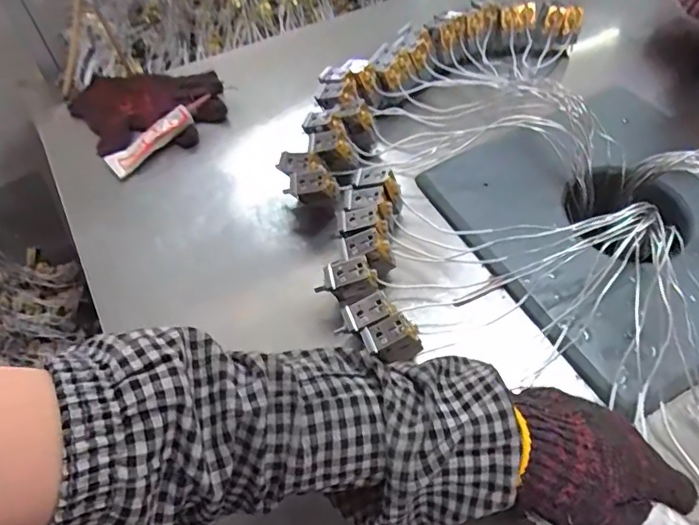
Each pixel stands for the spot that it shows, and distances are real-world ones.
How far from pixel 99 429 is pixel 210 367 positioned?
6.0 centimetres

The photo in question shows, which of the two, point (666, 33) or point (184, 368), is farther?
point (666, 33)

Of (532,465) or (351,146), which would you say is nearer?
(532,465)

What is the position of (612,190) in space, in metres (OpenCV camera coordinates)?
(0.292, -0.080, 0.582)

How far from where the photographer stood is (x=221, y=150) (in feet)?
2.120

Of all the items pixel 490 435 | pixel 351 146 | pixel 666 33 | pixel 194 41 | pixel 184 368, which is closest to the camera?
pixel 184 368

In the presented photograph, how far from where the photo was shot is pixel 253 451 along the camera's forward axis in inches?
10.48

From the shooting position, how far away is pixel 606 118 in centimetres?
63.4

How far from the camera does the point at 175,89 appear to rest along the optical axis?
26.33 inches

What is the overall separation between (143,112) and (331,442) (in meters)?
0.550

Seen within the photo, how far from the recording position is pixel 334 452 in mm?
284

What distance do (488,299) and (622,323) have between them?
0.120 metres

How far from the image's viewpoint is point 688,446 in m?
0.419

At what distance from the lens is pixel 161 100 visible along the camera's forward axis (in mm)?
665

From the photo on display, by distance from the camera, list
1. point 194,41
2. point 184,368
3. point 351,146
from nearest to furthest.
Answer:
point 184,368
point 351,146
point 194,41

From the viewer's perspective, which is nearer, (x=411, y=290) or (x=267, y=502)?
(x=267, y=502)

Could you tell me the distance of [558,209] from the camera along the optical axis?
569 millimetres

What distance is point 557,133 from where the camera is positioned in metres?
0.544

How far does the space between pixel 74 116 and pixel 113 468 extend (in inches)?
22.01

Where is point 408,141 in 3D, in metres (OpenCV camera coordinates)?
(0.066, -0.134, 0.580)

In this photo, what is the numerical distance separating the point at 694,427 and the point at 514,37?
0.542 meters

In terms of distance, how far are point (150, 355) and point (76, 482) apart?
2.44 inches

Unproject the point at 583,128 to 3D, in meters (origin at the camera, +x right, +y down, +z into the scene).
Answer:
(0.247, -0.142, 0.553)
